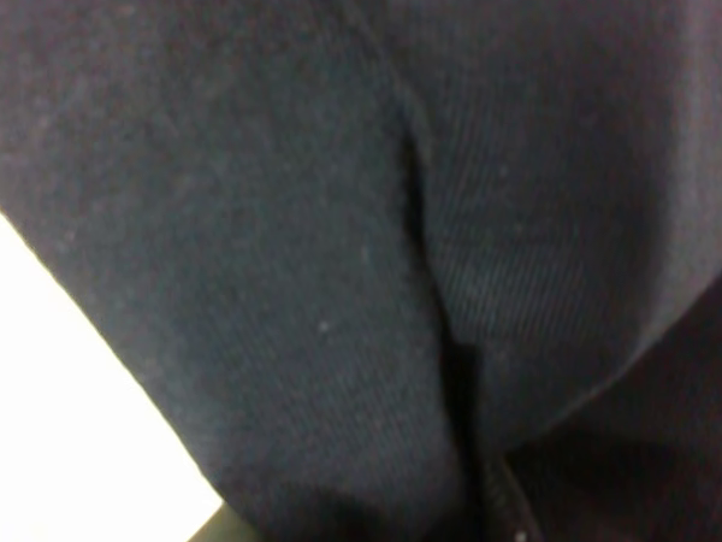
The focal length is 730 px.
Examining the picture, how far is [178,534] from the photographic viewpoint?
207 millimetres

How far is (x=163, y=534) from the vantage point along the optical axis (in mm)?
208

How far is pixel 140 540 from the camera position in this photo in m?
0.21

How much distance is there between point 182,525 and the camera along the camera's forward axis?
8.14 inches

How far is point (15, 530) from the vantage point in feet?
0.68
